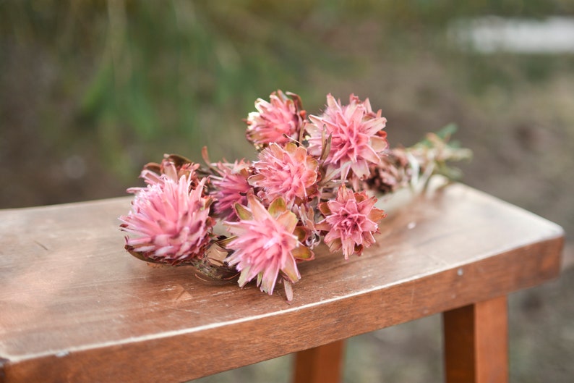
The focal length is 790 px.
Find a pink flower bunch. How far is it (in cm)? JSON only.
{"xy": [276, 195], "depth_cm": 45.1}
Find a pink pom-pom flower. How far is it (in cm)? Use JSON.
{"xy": [266, 245], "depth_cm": 43.0}
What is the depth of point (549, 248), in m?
0.579
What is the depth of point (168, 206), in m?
0.432
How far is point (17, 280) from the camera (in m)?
0.459
